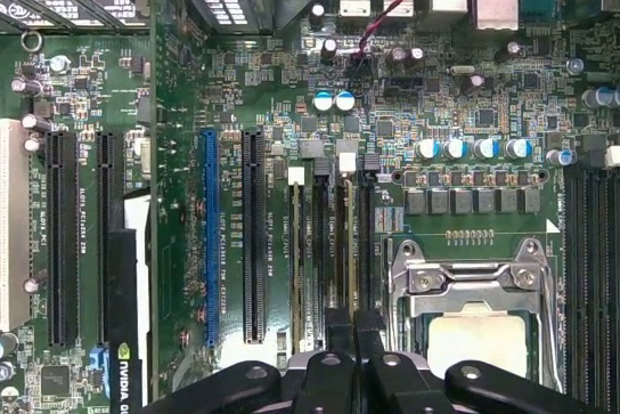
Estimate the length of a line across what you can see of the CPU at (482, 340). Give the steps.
Actual size ≈ 4.3 cm
Endpoints: (428, 341), (525, 340)
Size in the image = √((525 − 428)² + (341 − 340)²) = 97 px
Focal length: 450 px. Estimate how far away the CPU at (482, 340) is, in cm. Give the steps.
Depth = focal length × actual size ÷ size in the image = 450 × 4.3 ÷ 97 = 19.9 cm
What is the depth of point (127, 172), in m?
0.196
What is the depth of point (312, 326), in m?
0.192
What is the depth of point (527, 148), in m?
0.196
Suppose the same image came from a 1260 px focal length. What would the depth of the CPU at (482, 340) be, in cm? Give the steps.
Depth = focal length × actual size ÷ size in the image = 1260 × 4.3 ÷ 97 = 55.9 cm
